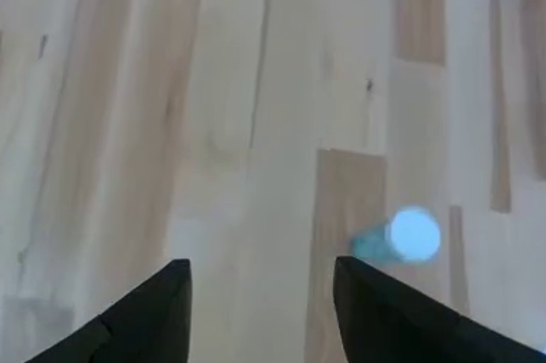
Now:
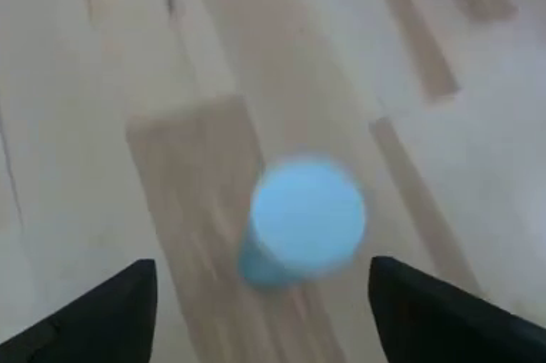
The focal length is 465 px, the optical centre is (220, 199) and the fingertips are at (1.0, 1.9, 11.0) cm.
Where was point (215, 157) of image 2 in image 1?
[359, 186]
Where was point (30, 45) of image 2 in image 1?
[285, 76]
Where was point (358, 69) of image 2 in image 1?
[457, 173]
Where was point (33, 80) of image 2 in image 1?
[279, 98]
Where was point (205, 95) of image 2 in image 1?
[367, 149]
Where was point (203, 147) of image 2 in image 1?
[355, 178]
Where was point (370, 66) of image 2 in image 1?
[465, 174]
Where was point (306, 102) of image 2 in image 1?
[421, 178]
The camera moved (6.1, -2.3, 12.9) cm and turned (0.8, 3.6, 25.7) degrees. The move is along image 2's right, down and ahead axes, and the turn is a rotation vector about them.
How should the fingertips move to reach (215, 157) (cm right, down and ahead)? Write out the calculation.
Match in image 1: (359, 186)
Lens distortion: small
With the camera's turn undone = (359, 186) rotated by (-0.8, -3.6, -25.7) degrees = (311, 141)
Disparity in x = 311 - 215 = 96 px
Pixels from centre = 311 - 220 = 91 px
Depth = (focal length * move right - pixels from centre * move ahead) / disparity = (465 * 6.1 - 91 * 12.9) / 96 = (2836.5 - 1173.9) / 96 = 1662.6 / 96 = 17.3 cm
Right of the camera = (x - centre x) * depth / focal length = (215 - 220) * 17.3 / 465 = -0.2 cm
Down from the camera = (y - centre y) * depth / focal length = (157 - 199) * 17.3 / 465 = -1.6 cm
From the fingertips = (right, down, depth) - fingertips = (-0.2, -1.6, 17.3) - (1.0, 1.9, 11.0) = (-1.2, -3.5, 6.3) cm
Between the fingers? no
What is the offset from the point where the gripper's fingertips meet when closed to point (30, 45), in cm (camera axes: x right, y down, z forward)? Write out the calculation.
Match in image 1: (285, 76)
Lens distortion: small
With the camera's turn undone = (285, 76) rotated by (-0.8, -3.6, -25.7) degrees = (198, 74)
Disparity in x = 198 - 30 = 168 px
Pixels from centre = 198 - 220 = -22 px
Depth = (focal length * move right - pixels from centre * move ahead) / disparity = (465 * 6.1 - (-22) * 12.9) / 168 = (2836.5 - (-283.8)) / 168 = 3120.3 / 168 = 18.6 cm
Right of the camera: about -7.7 cm
Down from the camera: about -6.3 cm
From the fingertips = (right, down, depth) - fingertips = (-7.7, -6.3, 18.6) - (1.0, 1.9, 11.0) = (-8.7, -8.2, 7.6) cm
Between the fingers? no
